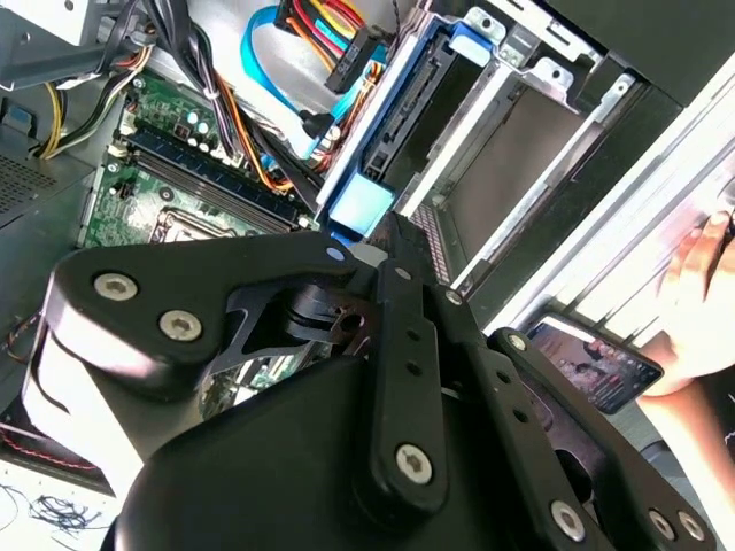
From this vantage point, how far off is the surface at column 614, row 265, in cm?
approx. 41.0 cm
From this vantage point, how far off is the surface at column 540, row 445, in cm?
approx. 7.9 cm
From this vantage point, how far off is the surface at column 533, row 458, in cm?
approx. 7.5 cm
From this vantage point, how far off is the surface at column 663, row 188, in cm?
approx. 37.2 cm
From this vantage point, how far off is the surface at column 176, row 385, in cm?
approx. 6.9 cm
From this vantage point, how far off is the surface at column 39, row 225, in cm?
approx. 31.9 cm
